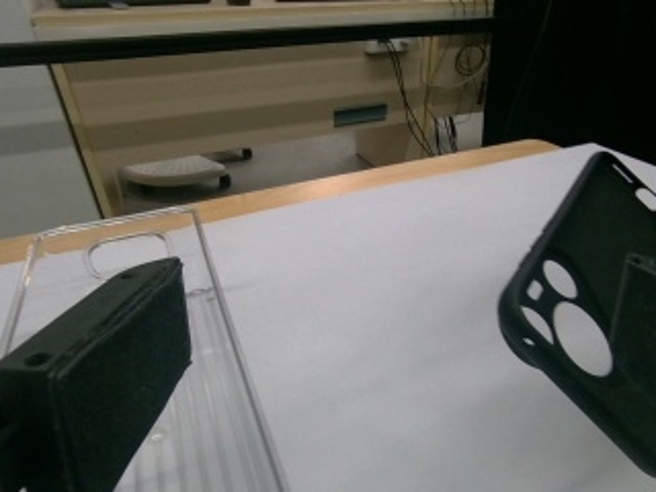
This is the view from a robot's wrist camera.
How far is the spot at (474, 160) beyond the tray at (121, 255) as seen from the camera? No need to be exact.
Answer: 21 centimeters
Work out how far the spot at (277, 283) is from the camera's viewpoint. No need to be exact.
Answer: 37 centimeters
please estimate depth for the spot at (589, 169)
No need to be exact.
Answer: 22 centimeters
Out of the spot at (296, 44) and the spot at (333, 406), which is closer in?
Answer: the spot at (333, 406)
